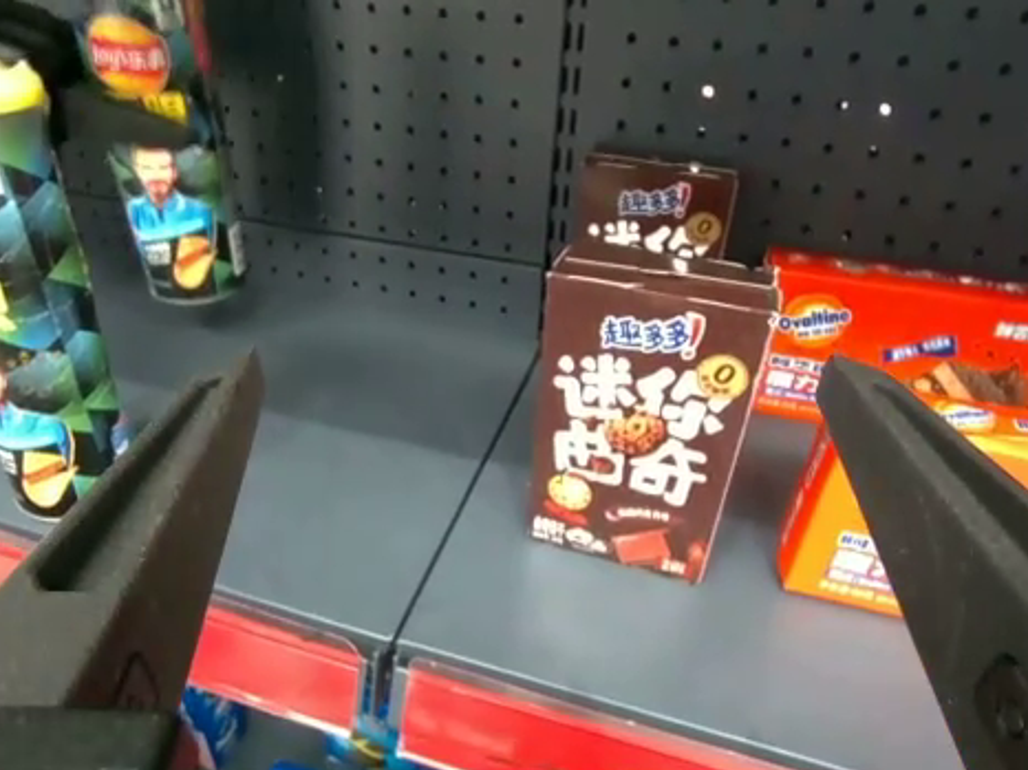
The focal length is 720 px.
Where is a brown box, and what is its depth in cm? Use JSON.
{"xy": [658, 321], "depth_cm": 28.3}
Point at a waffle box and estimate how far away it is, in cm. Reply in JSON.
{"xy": [976, 340], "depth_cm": 40.8}
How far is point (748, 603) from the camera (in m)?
0.340
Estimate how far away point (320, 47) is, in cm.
47.1
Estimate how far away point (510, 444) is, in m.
0.432
